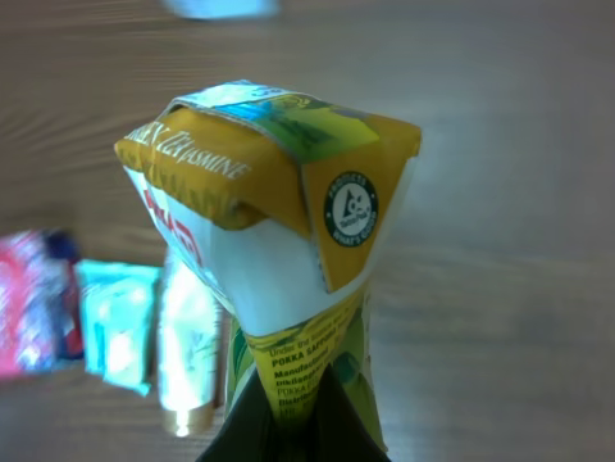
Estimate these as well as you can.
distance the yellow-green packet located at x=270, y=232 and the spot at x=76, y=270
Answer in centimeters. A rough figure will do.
~43 centimeters.
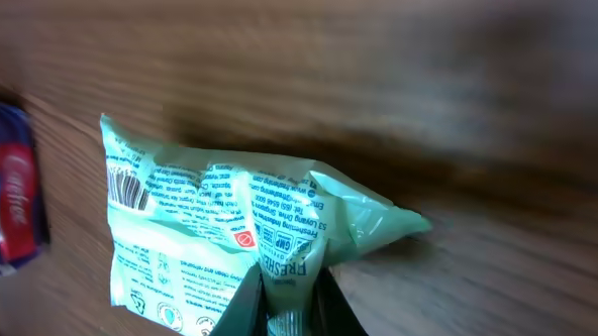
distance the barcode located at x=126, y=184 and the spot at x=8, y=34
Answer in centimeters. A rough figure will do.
~20 centimeters.
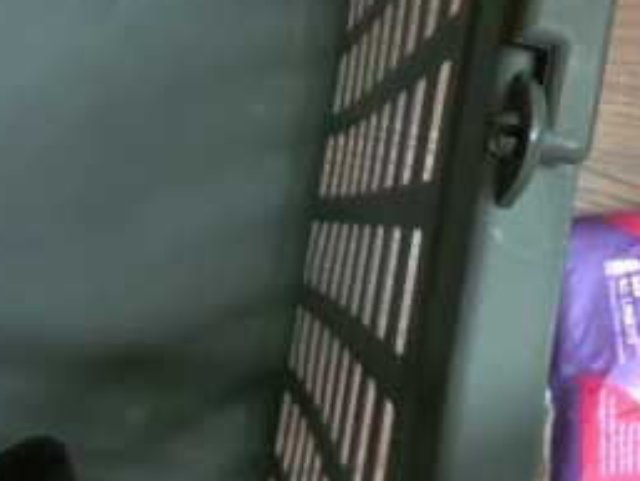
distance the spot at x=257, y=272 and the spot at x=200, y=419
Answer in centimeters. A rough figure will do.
~7 centimeters.
